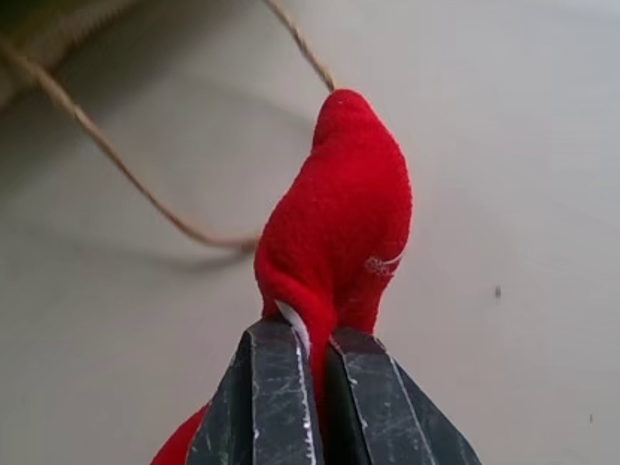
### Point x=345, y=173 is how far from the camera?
3.9 in

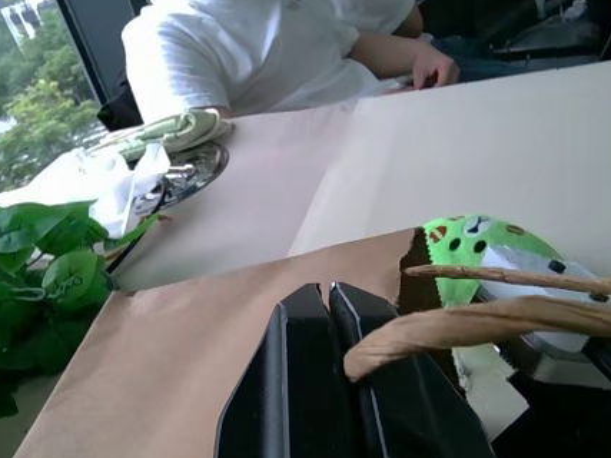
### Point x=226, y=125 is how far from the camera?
30.7 in

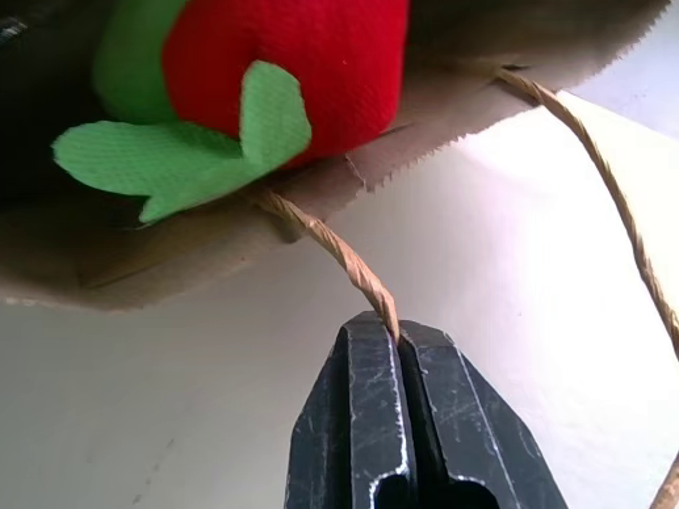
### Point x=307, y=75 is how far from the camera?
3.9 in

